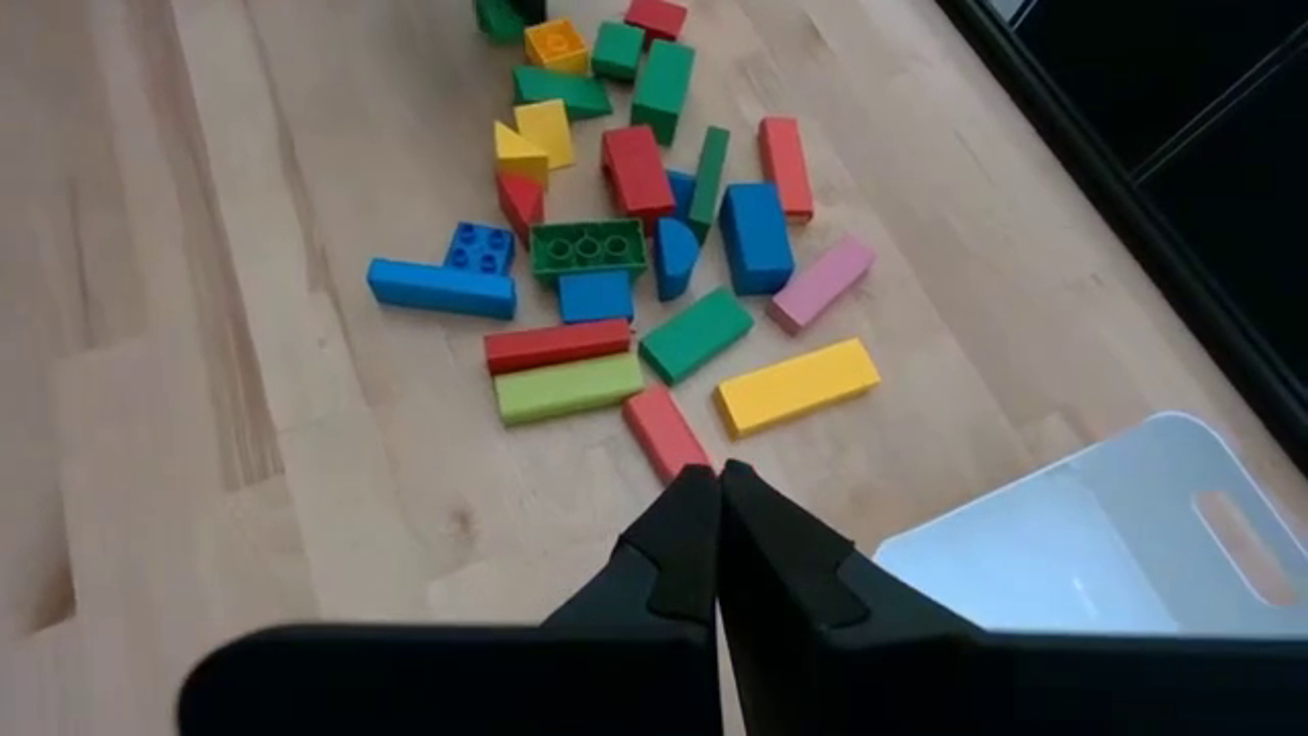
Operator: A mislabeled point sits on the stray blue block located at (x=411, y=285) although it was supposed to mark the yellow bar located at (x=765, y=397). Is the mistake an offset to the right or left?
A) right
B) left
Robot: B
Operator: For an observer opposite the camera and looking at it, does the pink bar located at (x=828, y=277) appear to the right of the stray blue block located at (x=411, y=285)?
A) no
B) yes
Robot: A
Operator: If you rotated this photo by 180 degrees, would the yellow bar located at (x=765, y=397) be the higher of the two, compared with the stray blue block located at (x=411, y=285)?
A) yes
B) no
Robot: A
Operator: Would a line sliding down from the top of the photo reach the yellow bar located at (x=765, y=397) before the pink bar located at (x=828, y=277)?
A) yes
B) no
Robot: B
